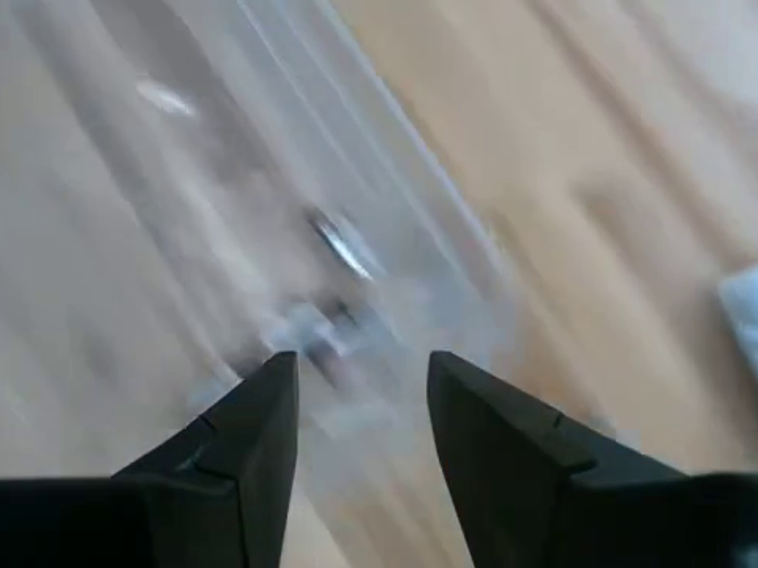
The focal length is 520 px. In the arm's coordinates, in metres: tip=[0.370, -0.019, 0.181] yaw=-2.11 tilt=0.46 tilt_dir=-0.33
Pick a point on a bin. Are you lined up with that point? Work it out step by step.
Bin: pixel (359, 387)
Spot straight below the gripper: (373, 347)
Error right in the image: about -0.009 m
Error up in the image: about -0.023 m
Image right, in the arm's axes = (cos(yaw), sin(yaw)) = (cos(-2.11), sin(-2.11)) = (-0.513, -0.858)
Image up, in the arm's axes = (-sin(yaw), cos(yaw)) = (0.858, -0.513)
Move = error right * image right + error up * image up = -0.009 * (-0.513, -0.858) + (-0.023) * (0.858, -0.513) = (-0.015, 0.020) m
Target = tip + move = (0.370, -0.019) + (-0.015, 0.020) = (0.355, 0.001) m
Distance to move = sqrt((-0.015)^2 + 0.020^2) = 0.025 m
Lined up (within 0.02 m)? 0.025 >= 0.02, so no
